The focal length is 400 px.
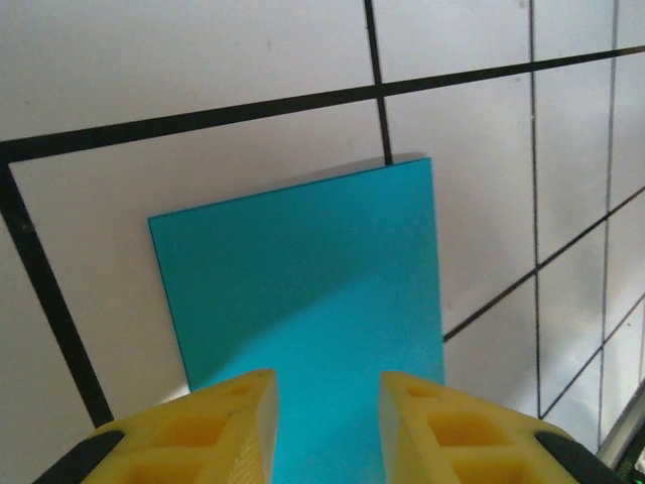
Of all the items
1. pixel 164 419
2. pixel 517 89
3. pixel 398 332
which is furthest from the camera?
pixel 517 89

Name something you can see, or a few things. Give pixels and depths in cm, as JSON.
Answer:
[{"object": "teal rectangle", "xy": [302, 262], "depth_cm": 11.4}]

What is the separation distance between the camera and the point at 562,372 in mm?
253

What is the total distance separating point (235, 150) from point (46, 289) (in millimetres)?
50

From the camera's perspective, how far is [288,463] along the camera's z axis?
122 mm

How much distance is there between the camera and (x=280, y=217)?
0.108 meters

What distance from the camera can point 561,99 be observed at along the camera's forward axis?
0.201 m

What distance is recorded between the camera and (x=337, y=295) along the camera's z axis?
0.124m

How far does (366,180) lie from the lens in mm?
125

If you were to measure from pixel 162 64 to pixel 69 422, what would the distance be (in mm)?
80

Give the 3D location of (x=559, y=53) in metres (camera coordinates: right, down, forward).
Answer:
(0.117, -0.093, 0.194)

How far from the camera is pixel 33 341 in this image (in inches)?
3.08

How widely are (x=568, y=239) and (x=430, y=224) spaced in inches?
5.26

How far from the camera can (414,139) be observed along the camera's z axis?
138 millimetres

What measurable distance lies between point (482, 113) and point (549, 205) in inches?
3.18

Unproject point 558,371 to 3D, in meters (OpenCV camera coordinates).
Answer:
(0.150, 0.080, 0.248)

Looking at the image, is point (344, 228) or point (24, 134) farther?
point (344, 228)
